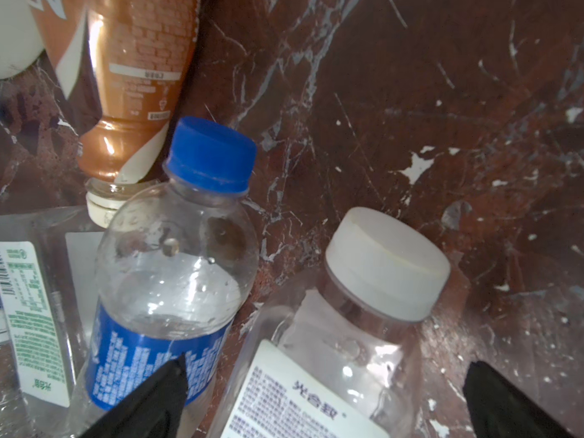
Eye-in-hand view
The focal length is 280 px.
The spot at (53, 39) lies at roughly 11.1 centimetres from the camera.
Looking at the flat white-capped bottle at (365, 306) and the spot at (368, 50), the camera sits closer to the flat white-capped bottle at (365, 306).
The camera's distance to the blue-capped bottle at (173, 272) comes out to 11.0 centimetres.
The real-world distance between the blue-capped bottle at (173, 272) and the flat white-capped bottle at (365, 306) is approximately 7.0 centimetres.
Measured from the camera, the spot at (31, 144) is 22.8 centimetres away.
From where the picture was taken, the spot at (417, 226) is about 11.3 centimetres away.
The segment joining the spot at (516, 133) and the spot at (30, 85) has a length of 29.3 centimetres.
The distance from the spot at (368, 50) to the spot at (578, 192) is 9.0 centimetres.
